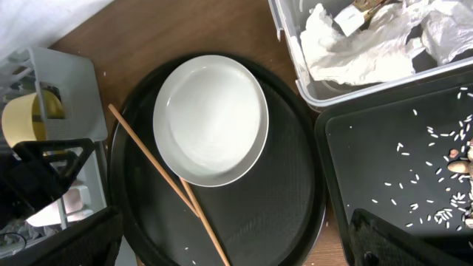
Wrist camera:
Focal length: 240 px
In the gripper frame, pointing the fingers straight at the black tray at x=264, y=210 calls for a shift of 4.0 centimetres right and 16.2 centimetres down.
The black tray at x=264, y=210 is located 24.6 centimetres from the end effector's fingertips.
